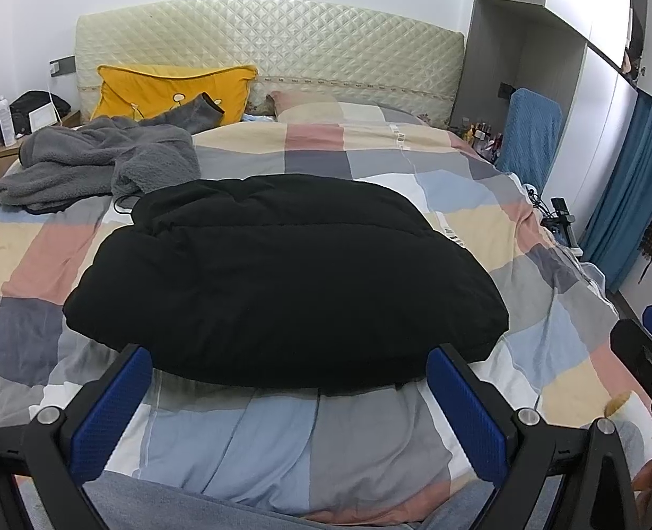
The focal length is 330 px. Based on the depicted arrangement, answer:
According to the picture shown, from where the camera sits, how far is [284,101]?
1.153m

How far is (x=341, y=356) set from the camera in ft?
1.091

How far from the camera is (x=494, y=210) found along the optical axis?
0.827 meters

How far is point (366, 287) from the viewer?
348 millimetres

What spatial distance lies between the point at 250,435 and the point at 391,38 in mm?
1476

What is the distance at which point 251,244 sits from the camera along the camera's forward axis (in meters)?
0.341

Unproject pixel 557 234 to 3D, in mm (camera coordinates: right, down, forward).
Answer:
(1004, -118, 1144)

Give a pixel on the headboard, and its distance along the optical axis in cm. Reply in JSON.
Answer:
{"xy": [271, 46], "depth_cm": 109.9}

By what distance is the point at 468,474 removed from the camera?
0.316m

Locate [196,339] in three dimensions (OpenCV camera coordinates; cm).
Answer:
(-12.3, 7.3, 29.0)

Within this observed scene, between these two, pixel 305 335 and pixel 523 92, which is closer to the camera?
pixel 305 335

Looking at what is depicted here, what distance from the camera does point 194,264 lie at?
0.319 metres

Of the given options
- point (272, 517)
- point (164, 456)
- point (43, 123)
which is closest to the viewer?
point (272, 517)

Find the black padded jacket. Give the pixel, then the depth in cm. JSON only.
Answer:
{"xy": [287, 274], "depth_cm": 33.0}

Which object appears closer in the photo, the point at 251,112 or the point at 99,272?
the point at 99,272

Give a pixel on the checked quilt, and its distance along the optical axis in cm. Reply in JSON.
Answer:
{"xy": [345, 152], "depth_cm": 93.9}

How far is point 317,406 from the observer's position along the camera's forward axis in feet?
1.226

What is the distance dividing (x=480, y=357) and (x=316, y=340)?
0.247m

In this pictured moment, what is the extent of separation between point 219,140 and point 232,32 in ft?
1.969

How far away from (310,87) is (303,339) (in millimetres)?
1234
